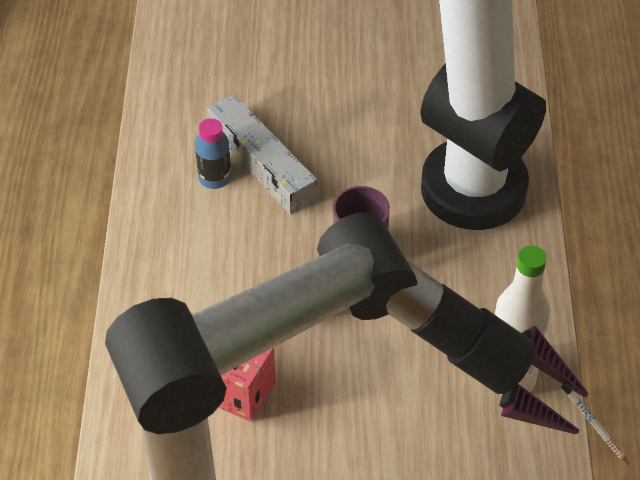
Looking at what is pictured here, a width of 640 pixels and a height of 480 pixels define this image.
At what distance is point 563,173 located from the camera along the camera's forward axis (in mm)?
3131

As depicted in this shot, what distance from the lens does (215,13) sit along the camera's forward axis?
7.036 ft

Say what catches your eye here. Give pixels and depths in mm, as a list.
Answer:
- pencil [594, 422]: 1435 mm
- bottle [212, 155]: 1883 mm

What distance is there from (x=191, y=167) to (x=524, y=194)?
440 millimetres

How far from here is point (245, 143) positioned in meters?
1.929

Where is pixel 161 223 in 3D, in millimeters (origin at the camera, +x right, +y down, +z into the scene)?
(-204, -21, 1897)

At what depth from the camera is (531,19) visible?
2.135 meters

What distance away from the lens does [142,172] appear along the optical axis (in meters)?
1.952

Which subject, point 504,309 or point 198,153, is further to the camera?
point 198,153

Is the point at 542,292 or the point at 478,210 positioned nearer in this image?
the point at 542,292

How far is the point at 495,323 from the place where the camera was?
1.375 metres

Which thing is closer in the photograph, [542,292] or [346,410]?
[542,292]

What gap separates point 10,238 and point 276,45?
111.8 cm

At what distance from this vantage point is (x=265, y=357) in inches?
66.09

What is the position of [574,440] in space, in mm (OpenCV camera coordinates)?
(293, 230, 1693)

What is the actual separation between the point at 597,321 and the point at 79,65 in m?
1.302

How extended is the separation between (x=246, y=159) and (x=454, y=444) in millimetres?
491

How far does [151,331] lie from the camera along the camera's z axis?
3.467 ft
